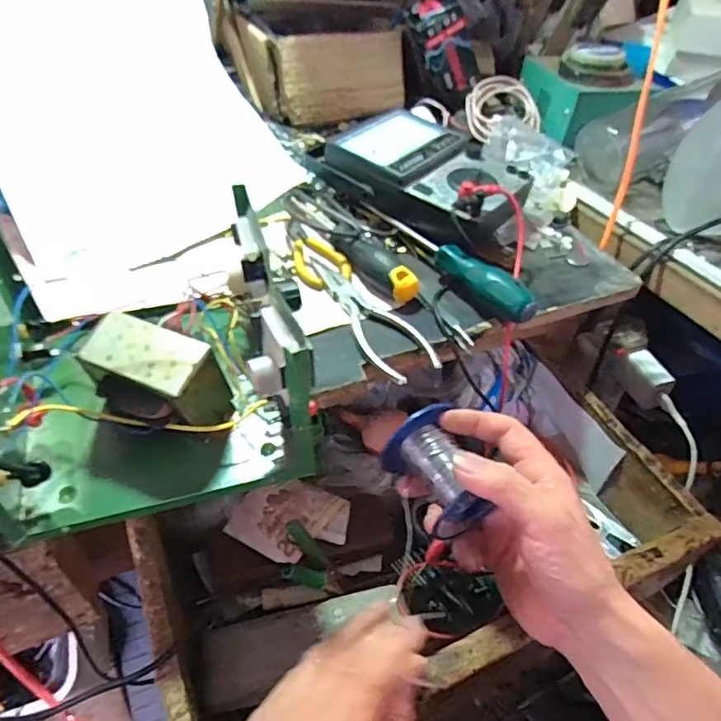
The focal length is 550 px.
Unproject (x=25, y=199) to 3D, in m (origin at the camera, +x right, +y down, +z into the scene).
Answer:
(-0.276, -0.133, 0.453)

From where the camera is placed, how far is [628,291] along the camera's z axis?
46.7cm

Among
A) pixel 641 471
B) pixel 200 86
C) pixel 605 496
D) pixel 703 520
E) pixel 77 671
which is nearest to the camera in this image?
pixel 703 520

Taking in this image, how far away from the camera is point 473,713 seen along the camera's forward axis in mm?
948

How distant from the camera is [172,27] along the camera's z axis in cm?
55.4

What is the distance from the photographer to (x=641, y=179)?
58.2 cm

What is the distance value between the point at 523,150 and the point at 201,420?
1.461 feet

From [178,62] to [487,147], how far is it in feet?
1.074

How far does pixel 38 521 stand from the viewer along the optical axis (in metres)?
0.297

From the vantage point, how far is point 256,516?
0.443 meters

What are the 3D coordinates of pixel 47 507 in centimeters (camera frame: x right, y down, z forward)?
(-17.1, 8.1, 30.1)

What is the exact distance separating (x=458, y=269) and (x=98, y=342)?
267 millimetres

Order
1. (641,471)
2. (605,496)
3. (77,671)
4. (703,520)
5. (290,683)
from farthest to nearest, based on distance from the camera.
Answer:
1. (77,671)
2. (605,496)
3. (641,471)
4. (703,520)
5. (290,683)

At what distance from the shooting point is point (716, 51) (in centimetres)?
60.6

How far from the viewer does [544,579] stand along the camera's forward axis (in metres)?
0.307

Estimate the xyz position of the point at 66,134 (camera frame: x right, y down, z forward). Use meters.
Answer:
(-0.261, -0.200, 0.489)

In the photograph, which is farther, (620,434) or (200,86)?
(200,86)

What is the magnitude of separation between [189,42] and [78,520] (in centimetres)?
48.5

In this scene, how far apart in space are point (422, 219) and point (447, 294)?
73 millimetres

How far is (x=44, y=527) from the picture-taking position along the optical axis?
0.292m

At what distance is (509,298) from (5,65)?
0.474m

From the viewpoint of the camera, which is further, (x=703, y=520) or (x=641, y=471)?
(x=641, y=471)

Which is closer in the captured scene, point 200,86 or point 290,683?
point 290,683
